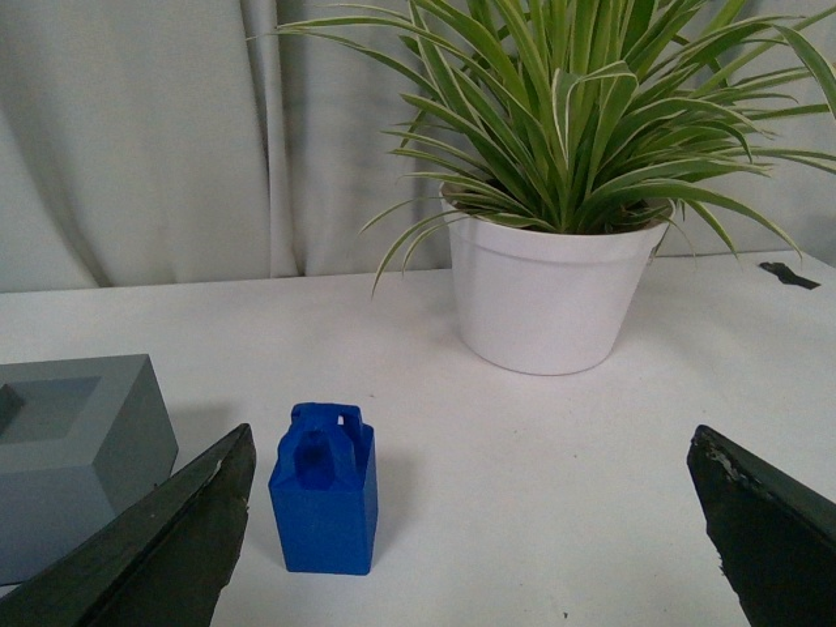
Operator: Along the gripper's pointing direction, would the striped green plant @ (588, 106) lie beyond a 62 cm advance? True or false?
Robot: False
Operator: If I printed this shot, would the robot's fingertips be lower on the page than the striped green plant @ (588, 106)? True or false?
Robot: True
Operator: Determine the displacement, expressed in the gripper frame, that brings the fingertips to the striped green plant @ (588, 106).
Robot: Right 9.7 cm; up 2.4 cm; forward 26.9 cm
